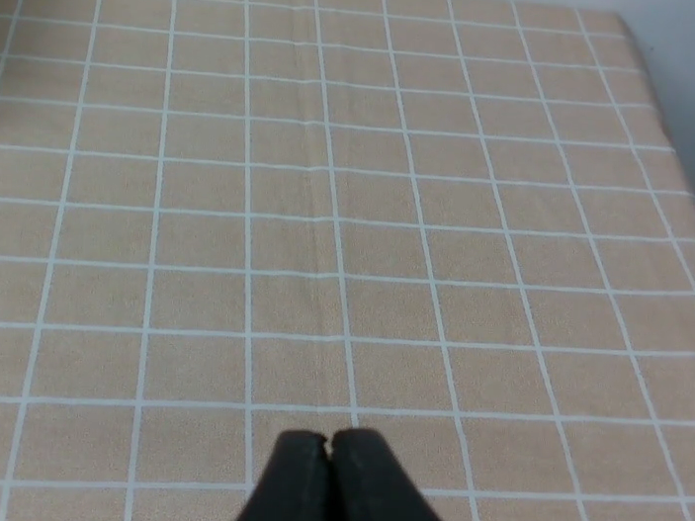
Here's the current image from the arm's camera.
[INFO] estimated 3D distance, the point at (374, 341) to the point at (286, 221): 85 millimetres
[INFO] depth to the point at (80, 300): 415 millimetres
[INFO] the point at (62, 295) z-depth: 415 millimetres
